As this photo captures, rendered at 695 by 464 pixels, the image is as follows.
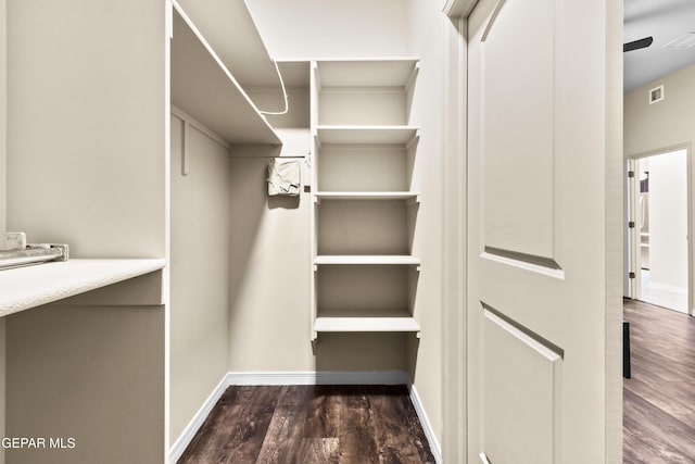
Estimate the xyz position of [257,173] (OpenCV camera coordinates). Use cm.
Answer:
(-64, -42, 221)

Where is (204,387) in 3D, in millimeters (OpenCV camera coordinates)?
(-849, 923, 1844)

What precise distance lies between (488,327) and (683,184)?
5702 mm

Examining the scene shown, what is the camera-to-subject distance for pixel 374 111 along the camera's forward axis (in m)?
2.27

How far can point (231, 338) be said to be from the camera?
2223 mm

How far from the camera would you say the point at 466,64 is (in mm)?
1246

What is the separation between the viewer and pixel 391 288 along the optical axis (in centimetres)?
225

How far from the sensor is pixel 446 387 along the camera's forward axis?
128 centimetres

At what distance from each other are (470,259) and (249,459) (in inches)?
56.3

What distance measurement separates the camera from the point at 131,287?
727mm

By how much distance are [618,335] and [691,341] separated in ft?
11.6

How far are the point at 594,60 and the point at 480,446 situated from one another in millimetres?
1291

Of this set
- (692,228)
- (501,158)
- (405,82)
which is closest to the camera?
(501,158)

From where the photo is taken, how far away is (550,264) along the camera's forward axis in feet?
2.52

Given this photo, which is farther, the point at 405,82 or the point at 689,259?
the point at 689,259

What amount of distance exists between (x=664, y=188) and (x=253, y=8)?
20.9ft

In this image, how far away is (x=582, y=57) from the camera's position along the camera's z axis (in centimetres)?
64

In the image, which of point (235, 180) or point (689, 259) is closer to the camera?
point (235, 180)

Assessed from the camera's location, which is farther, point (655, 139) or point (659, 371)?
point (655, 139)

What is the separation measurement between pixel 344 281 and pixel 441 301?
3.33 ft

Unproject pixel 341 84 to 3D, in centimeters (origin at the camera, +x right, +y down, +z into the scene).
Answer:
(-4, -105, 220)

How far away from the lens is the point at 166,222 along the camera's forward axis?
75cm

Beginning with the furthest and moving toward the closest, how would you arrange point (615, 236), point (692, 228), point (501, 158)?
point (692, 228) > point (501, 158) > point (615, 236)
